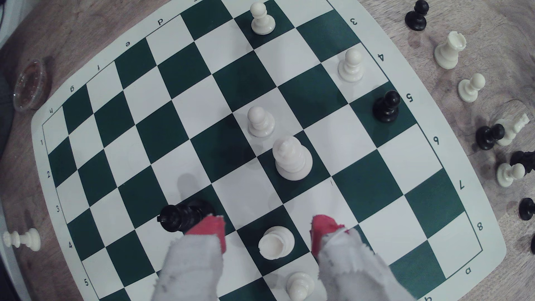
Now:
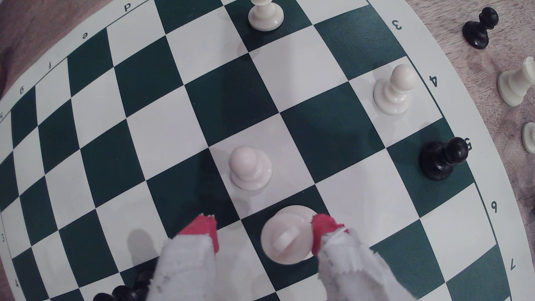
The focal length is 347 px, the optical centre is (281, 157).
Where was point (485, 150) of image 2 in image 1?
[424, 101]
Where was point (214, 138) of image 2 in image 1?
[235, 106]
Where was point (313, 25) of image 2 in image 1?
[296, 28]
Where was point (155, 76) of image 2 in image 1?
[190, 70]
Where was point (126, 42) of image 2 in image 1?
[164, 47]
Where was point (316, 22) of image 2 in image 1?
[297, 26]
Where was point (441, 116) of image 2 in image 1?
[388, 80]
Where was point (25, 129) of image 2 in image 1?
[80, 118]
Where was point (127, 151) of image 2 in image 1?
[174, 122]
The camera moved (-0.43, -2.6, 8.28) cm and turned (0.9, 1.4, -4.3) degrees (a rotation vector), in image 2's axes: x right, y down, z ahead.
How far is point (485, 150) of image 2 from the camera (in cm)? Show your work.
In image 1: (424, 101)
Lens distortion: too large to triangulate
Estimated depth: about 14.7 cm
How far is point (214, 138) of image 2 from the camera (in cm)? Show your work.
In image 1: (235, 106)
Lens distortion: small
With the camera's turn undone = (235, 106) rotated by (-0.9, -1.4, 4.3) degrees = (230, 108)
Parallax in y = 108 - 138 = -30 px
Pixels from centre = 108 - 157 = -49 px
Depth = (focal length * move down - pixels from centre * move ahead) / parallax = (347 * (-2.6) - (-49) * 8.28) / (-30) = (-902.2 - (-405.72)) / (-30) = -496.48 / (-30) = 16.5 cm
